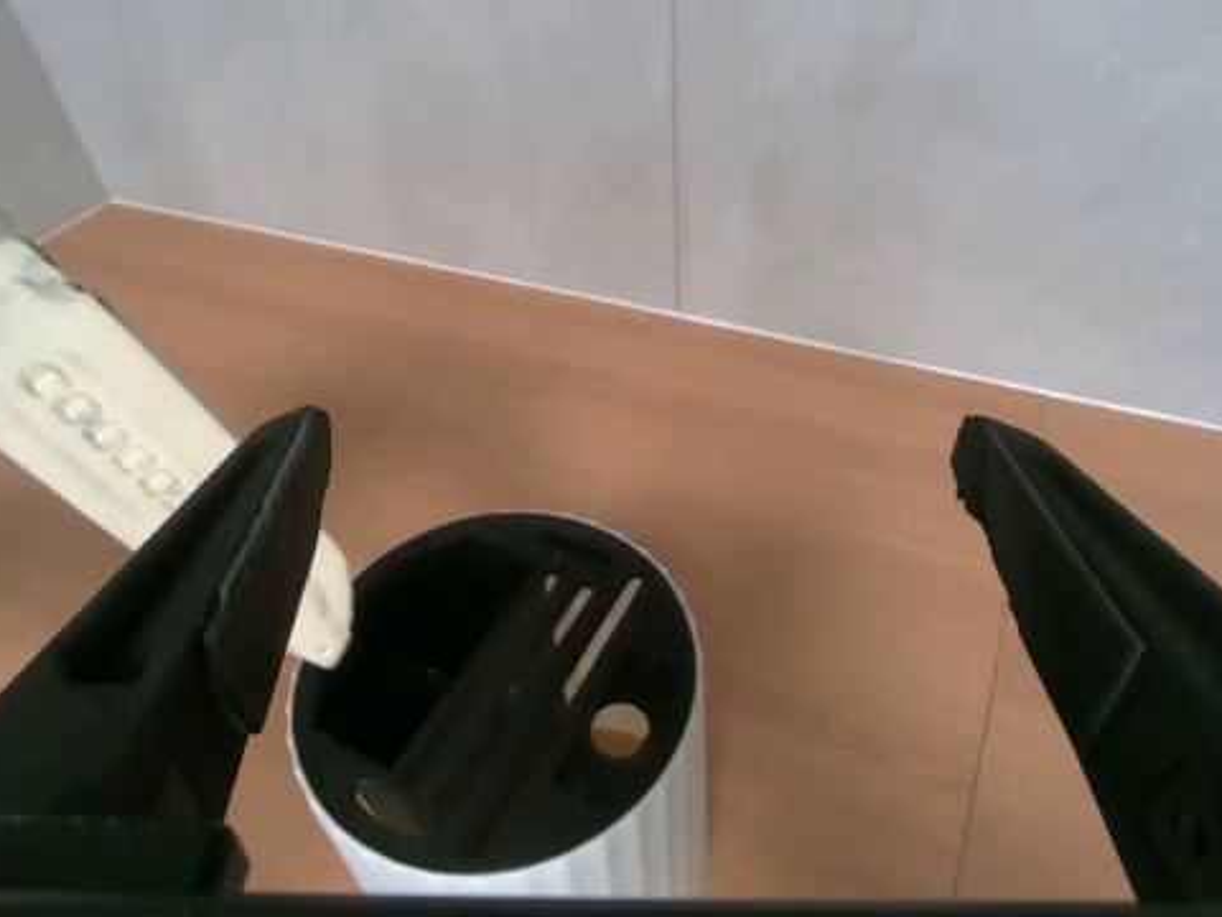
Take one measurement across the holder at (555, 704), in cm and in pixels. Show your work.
Physical span ≈ 14.1 cm
Edge pixels: (291, 704), (701, 704)
Apparent span = 701 − 291 = 410 px
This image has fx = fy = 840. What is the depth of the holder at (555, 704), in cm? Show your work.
Distance = focal length × physical span ÷ apparent span = 840 × 14.1 ÷ 410 = 28.9 cm
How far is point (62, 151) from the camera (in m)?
1.016
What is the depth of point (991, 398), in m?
0.660
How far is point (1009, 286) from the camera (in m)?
0.620
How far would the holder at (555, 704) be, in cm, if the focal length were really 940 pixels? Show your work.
Distance = focal length × physical span ÷ apparent span = 940 × 14.1 ÷ 410 = 32.3 cm
